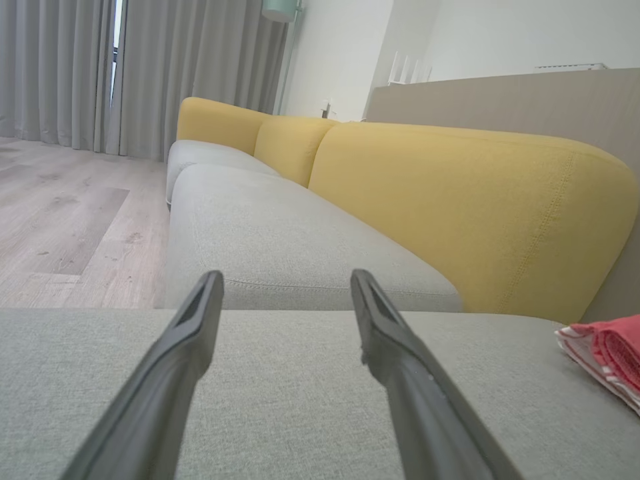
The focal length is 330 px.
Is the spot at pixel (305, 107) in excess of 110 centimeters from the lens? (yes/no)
Yes.
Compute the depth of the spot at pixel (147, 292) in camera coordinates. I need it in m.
About 0.952 meters.
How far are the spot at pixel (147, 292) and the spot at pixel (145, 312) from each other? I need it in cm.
About 75.3 centimeters.
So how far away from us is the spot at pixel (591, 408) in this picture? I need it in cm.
About 30.4 centimeters.
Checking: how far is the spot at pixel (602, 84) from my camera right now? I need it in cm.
About 86.3 centimeters.
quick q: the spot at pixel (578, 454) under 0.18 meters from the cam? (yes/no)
No.
